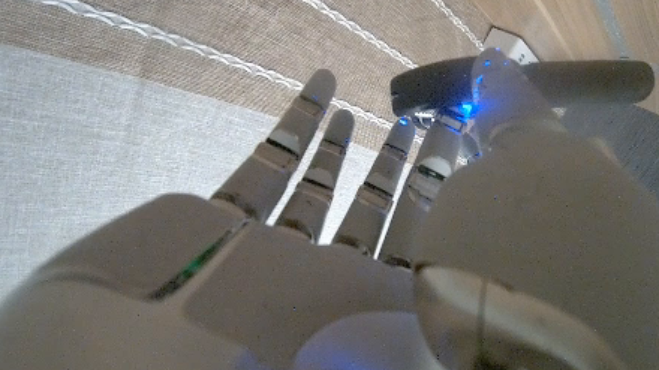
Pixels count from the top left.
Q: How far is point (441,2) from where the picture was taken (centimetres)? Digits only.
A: 51
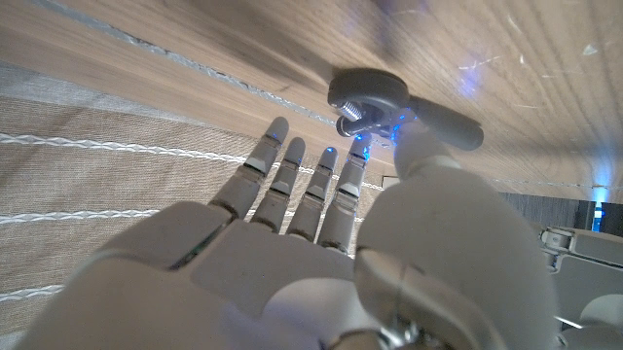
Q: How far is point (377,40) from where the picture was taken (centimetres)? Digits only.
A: 12
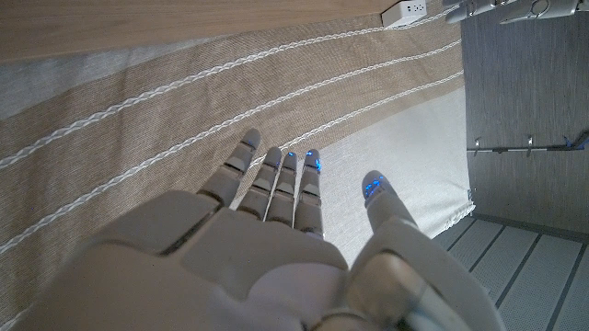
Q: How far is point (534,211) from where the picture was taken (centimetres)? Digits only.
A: 152
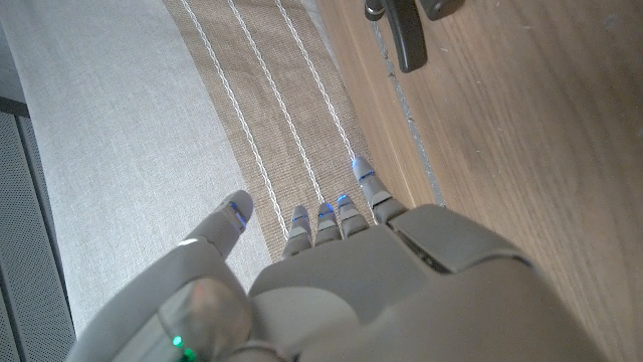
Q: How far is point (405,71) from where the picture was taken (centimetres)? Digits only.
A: 21
